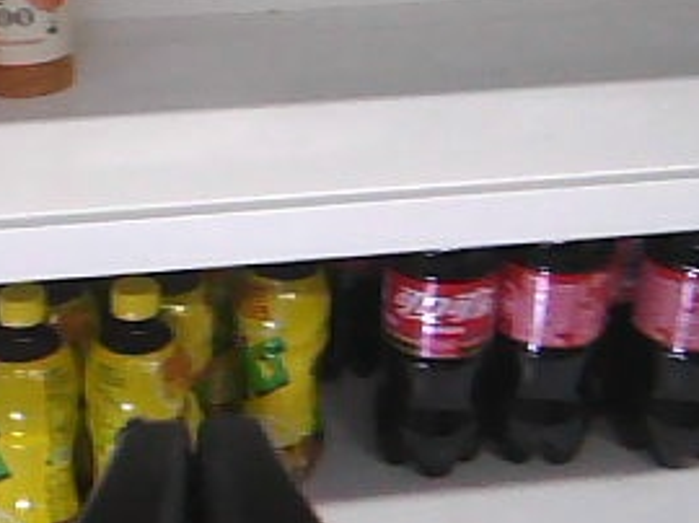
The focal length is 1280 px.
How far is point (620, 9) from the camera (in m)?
0.952
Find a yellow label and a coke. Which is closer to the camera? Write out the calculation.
Yellow label: pixel (22, 400), depth ≈ 76.4 cm
Coke: pixel (436, 291), depth ≈ 85.7 cm
Comparison: 76.4 < 85.7
Answer: yellow label
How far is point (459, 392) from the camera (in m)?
0.892
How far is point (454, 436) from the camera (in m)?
0.905
